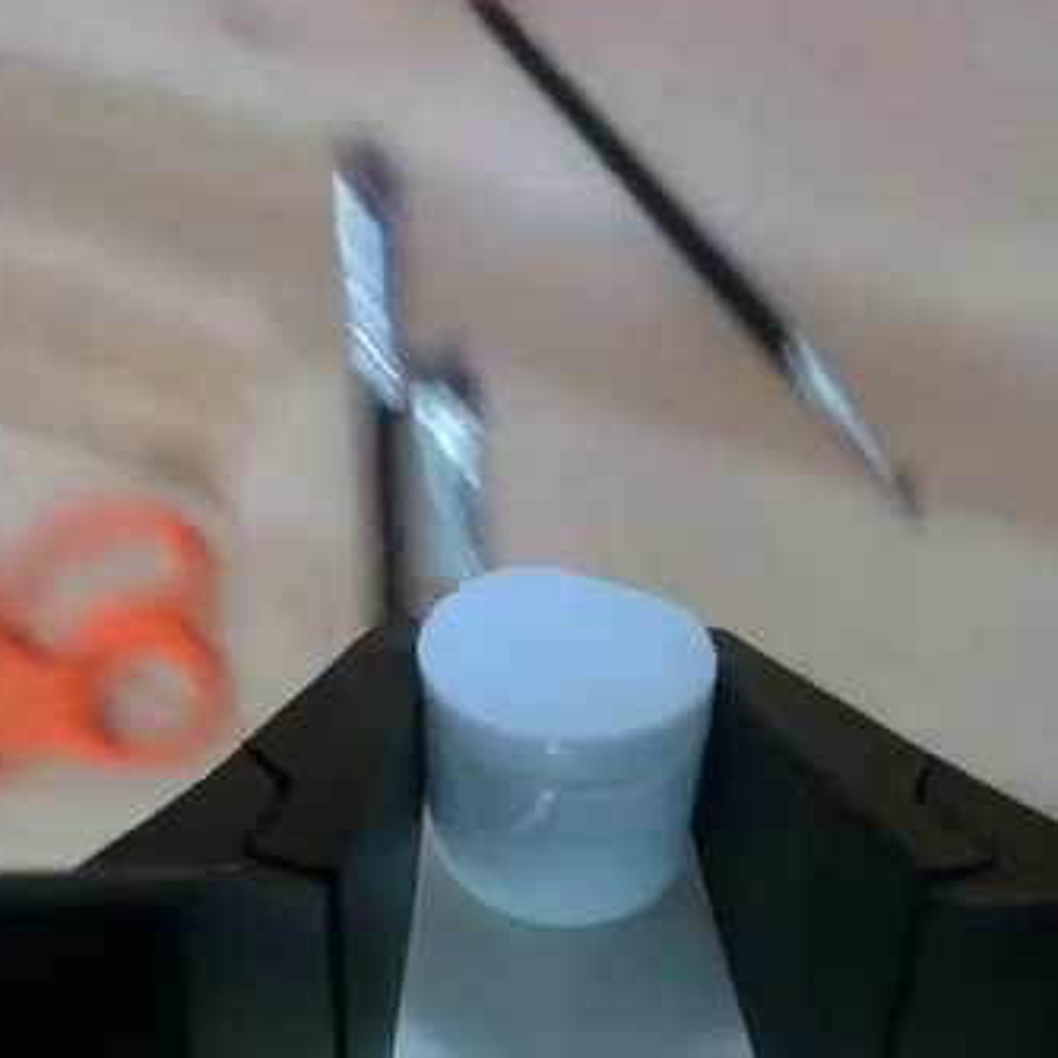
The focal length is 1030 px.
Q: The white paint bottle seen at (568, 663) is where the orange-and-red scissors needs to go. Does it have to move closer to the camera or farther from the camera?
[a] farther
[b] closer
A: b
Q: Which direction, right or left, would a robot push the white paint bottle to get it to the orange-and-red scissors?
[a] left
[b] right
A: a
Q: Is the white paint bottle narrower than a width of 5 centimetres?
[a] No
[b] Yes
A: b
